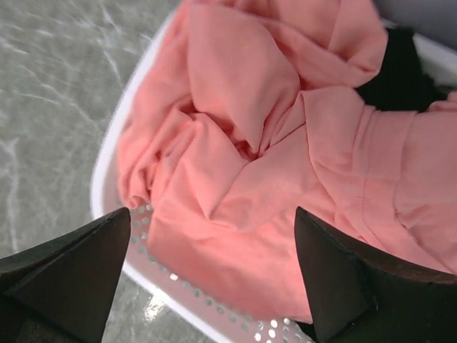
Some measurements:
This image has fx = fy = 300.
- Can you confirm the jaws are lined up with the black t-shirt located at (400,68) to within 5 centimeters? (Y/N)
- N
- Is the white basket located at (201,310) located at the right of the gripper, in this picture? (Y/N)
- N
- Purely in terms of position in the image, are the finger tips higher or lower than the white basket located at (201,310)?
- higher
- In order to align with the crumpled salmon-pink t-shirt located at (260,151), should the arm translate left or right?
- right
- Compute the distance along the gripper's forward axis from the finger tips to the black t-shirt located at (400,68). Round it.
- 9 centimeters
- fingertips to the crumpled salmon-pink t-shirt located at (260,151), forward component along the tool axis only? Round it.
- 7 centimeters
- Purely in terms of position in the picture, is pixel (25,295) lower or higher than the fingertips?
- lower
